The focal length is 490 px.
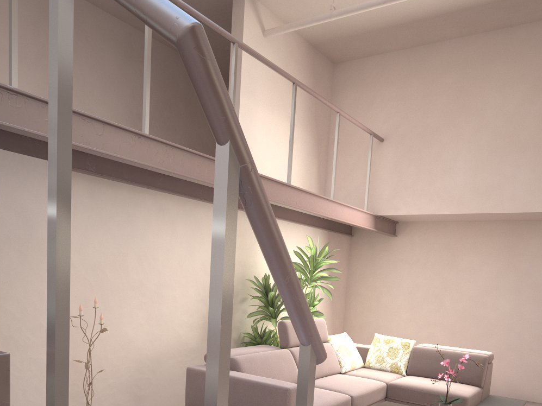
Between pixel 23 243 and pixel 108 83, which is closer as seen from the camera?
pixel 23 243

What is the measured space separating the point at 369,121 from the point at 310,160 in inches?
35.9

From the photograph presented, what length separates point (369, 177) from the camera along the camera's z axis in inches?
252

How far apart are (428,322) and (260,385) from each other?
399cm

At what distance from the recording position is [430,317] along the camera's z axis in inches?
259

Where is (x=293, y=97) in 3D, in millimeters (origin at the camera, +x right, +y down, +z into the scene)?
(219, -954, 5051)

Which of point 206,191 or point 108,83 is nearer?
point 206,191

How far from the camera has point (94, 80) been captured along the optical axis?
6.28 m

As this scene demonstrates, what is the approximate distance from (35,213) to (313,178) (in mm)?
4061

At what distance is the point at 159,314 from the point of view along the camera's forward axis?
4.41 m

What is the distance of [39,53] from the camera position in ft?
18.9

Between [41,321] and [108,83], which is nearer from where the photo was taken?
[41,321]

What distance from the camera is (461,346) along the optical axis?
6.27 meters

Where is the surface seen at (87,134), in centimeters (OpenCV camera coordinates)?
(-109, -39, 319)

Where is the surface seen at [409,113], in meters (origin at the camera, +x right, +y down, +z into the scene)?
(1.73, -1.07, 6.58)

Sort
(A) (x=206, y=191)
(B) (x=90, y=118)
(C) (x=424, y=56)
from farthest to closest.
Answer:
(C) (x=424, y=56) > (A) (x=206, y=191) > (B) (x=90, y=118)

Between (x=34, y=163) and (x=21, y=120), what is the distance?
65 cm

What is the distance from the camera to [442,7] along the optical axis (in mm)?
5815

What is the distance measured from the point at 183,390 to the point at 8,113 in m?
2.89

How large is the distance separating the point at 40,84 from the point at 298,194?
2971 millimetres

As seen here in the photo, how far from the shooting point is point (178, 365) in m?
4.55

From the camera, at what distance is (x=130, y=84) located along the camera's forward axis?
6.70 m

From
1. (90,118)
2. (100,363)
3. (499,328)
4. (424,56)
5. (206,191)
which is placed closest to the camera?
(90,118)
